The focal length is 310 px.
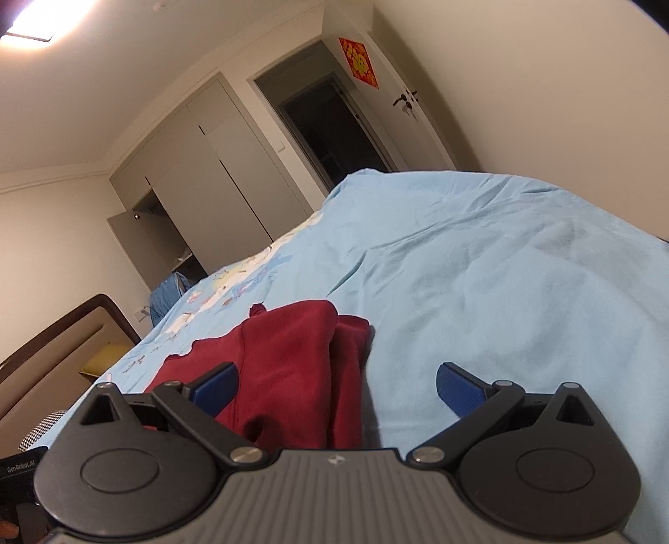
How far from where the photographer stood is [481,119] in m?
1.674

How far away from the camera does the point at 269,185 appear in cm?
274.7

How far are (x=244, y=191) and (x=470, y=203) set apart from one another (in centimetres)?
277.5

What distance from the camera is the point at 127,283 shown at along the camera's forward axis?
250.3 centimetres

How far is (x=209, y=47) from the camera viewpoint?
2.103m

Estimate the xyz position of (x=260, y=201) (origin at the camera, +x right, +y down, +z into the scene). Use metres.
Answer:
(-0.751, -0.835, 2.796)

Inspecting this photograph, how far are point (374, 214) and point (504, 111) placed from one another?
1502mm

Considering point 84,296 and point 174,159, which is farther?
point 174,159

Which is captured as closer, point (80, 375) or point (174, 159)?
point (80, 375)

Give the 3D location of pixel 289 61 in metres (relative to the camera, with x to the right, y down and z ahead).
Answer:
(-0.490, -2.233, 2.413)

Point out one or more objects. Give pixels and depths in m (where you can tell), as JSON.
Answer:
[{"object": "ceiling light", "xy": [37, 21]}, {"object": "wardrobe", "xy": [208, 188], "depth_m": 2.743}, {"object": "garment", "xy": [292, 376]}]

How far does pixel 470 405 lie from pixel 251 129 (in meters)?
3.031

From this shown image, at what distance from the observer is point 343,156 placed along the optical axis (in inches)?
155.18

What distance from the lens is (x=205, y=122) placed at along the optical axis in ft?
8.247

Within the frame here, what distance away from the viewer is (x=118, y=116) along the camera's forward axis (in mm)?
2159

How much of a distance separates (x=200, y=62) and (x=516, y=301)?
3446 millimetres

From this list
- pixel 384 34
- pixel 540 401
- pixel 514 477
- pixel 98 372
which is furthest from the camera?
pixel 384 34

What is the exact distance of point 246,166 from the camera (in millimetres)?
2680
